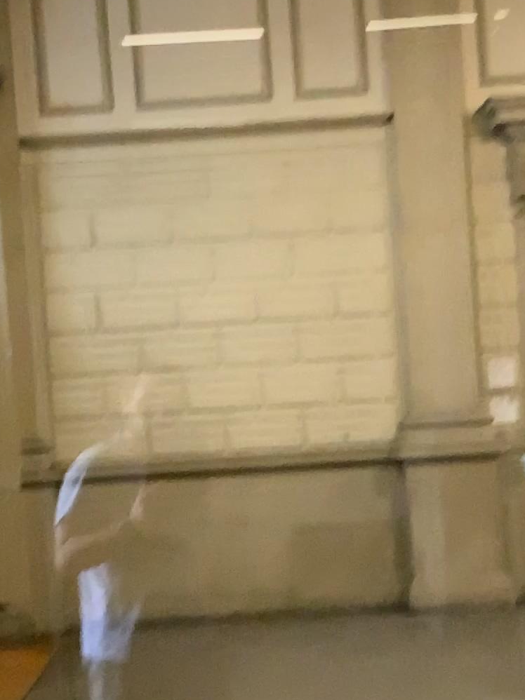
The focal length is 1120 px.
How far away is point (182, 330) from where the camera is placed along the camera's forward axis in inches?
62.4

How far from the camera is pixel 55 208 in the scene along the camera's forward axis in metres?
1.59

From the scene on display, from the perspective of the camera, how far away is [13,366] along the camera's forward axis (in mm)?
1594

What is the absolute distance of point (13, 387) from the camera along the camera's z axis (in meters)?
1.60

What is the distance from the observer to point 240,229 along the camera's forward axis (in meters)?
1.59

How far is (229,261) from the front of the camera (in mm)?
1591

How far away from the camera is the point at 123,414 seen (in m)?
1.58

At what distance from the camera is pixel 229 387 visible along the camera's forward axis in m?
1.60

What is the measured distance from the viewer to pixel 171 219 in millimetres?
1582
